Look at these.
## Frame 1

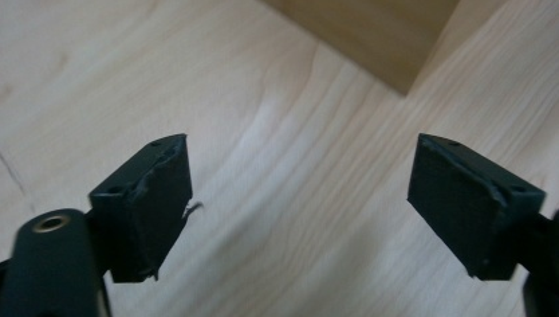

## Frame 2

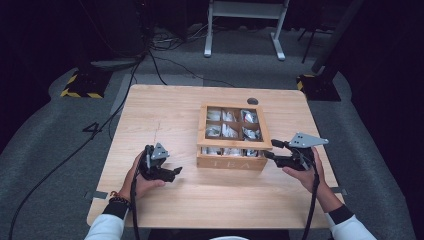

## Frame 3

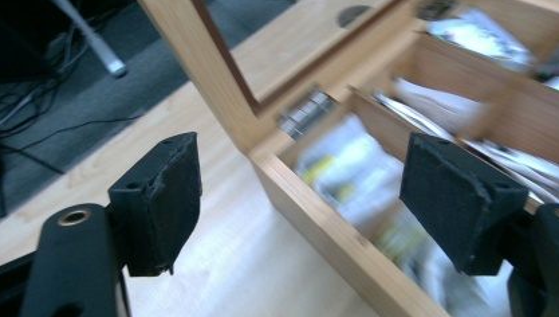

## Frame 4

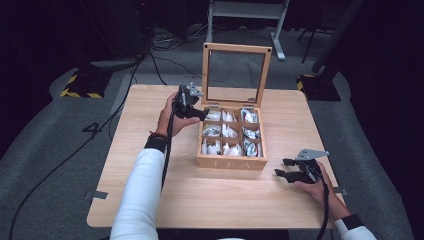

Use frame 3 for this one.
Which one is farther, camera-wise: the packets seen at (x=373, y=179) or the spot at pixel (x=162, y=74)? spot at pixel (x=162, y=74)
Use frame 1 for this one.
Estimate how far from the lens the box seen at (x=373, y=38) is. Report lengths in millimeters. 140
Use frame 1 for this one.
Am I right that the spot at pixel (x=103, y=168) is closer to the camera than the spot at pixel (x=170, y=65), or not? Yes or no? yes
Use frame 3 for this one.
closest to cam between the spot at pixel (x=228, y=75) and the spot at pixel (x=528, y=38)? spot at pixel (x=228, y=75)
